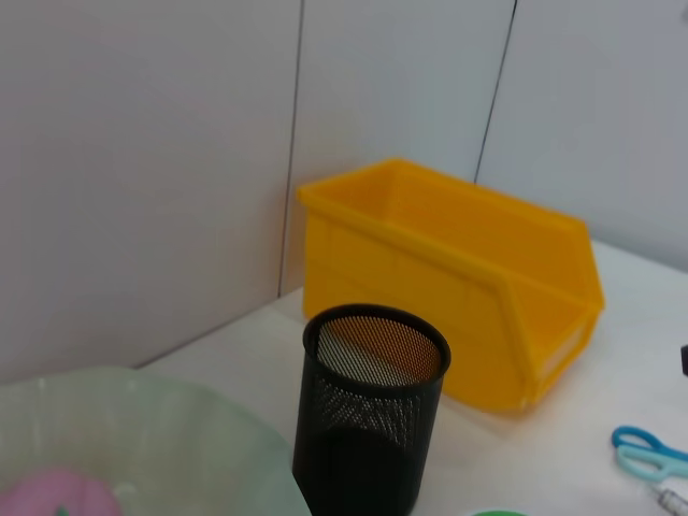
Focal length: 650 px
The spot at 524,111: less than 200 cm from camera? yes
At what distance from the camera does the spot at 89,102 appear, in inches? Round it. 14 in
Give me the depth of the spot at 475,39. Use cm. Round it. 73 cm
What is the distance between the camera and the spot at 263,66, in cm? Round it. 46 cm
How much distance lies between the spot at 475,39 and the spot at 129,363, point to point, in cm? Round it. 51 cm
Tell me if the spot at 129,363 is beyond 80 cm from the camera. no
